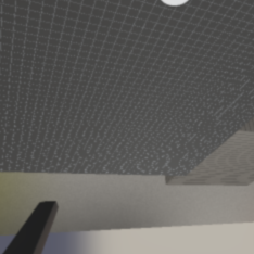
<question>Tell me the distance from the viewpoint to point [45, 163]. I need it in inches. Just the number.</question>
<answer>25.4</answer>
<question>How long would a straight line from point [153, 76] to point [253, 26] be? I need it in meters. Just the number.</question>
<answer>0.136</answer>
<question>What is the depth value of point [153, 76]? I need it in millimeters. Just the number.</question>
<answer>437</answer>
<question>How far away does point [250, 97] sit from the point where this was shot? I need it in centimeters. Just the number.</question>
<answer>49.1</answer>
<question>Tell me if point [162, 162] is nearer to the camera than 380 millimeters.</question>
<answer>no</answer>
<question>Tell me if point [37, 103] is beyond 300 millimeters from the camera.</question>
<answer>yes</answer>
